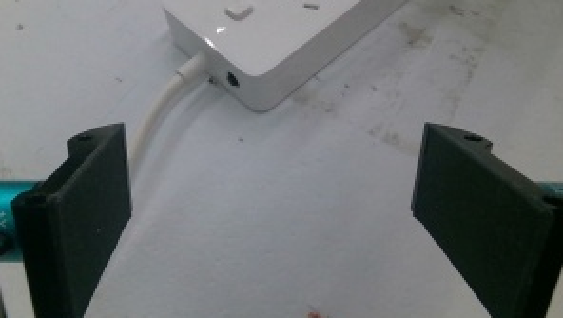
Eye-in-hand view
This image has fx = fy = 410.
I need the actual distance from the spot at [330, 258] to the spot at [259, 206], not the on-screen one. Answer: 4 cm
I need the actual distance from the spot at [105, 178] to the spot at [158, 27], not the on-screen one. Answer: 19 cm
I need the actual distance from the spot at [518, 117] to the spot at [288, 79], not the on-screen one. Answer: 11 cm
Quick one: the spot at [288, 79] nearer the lens than the spot at [46, 244]? Answer: No
Say the depth of the spot at [105, 178]. Answer: 9 cm
How far into the scene is the spot at [330, 258], counting from the camera? Answer: 18 cm
